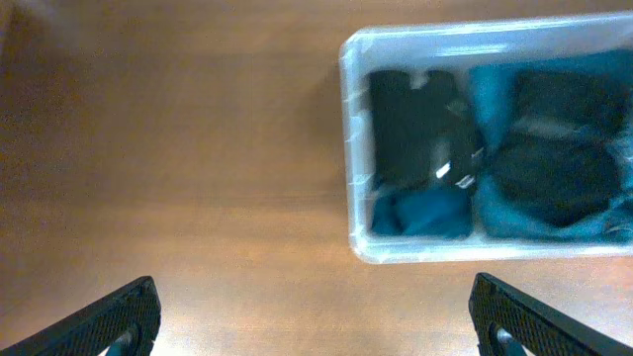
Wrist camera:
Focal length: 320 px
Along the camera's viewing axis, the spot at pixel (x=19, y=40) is 59.5 centimeters out.
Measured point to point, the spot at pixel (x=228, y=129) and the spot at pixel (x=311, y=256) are 24.7 centimeters apart.
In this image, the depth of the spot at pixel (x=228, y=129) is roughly 53.2 centimeters.
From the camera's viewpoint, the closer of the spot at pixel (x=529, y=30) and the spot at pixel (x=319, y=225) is the spot at pixel (x=529, y=30).
